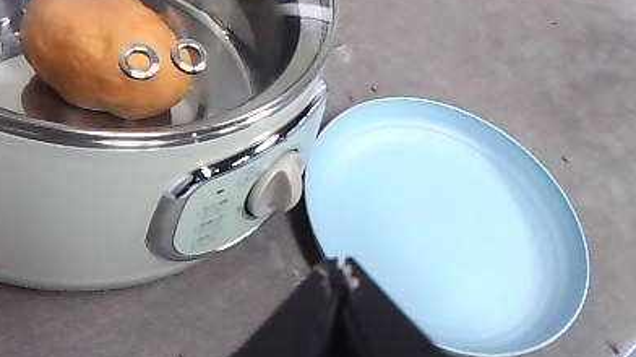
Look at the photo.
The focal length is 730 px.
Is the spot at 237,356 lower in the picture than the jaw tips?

yes

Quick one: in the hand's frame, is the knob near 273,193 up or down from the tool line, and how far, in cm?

down: 8.5 cm

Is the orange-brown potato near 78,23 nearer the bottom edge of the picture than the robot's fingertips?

no

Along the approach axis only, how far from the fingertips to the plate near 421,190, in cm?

34.7 cm

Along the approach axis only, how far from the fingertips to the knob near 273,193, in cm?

22.0 cm

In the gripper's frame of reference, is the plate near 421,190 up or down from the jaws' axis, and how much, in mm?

down: 143 mm

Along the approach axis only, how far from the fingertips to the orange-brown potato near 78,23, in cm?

25.5 cm

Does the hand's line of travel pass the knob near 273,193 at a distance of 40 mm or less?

no

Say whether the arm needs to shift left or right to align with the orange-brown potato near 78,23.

left

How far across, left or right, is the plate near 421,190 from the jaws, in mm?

right: 57 mm

